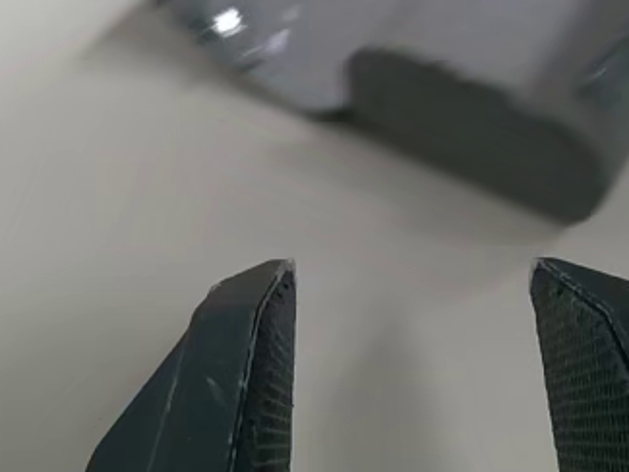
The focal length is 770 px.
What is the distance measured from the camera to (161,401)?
0.07 m

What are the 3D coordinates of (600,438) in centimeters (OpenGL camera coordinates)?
(2.9, -2.0, -7.6)

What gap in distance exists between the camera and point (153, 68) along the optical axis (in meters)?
0.20

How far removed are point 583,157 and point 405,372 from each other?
50 millimetres

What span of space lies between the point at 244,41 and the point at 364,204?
61mm

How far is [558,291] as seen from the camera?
0.297ft

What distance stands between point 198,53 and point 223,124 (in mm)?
26

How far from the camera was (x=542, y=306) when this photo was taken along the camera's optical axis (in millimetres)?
99

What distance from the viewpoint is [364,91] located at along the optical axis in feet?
0.53

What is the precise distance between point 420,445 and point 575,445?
34 millimetres

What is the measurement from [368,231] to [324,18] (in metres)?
0.07

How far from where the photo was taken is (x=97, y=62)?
20.1 centimetres

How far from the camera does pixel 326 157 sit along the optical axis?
0.17 m

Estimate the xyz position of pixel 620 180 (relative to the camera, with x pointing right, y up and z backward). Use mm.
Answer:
(63, 11, -154)

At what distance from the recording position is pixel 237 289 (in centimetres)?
8.9

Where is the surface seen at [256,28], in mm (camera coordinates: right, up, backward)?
(-15, 54, -197)

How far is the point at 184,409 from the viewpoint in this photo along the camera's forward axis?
6.8 centimetres
